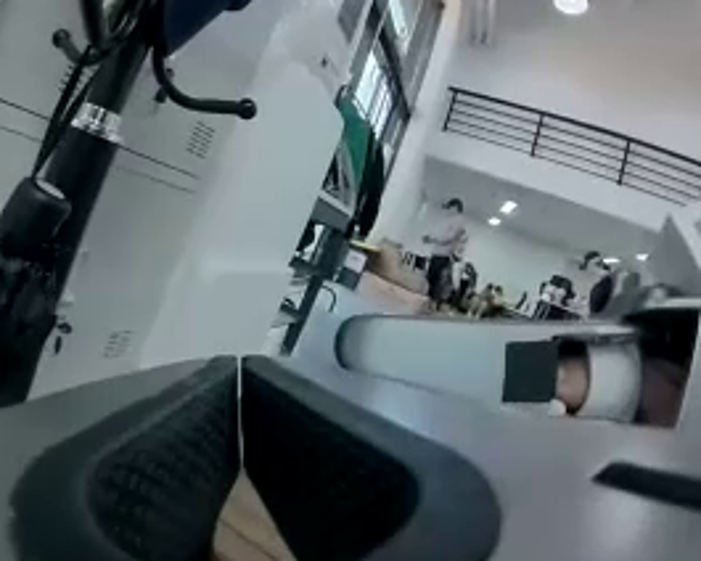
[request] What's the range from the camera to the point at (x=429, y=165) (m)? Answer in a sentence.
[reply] The camera is 6.04 metres from the point at (x=429, y=165).
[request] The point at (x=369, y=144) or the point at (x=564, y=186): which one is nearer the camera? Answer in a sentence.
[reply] I'd say the point at (x=369, y=144).
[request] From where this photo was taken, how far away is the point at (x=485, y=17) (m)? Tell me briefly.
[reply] Looks like 5.17 metres.
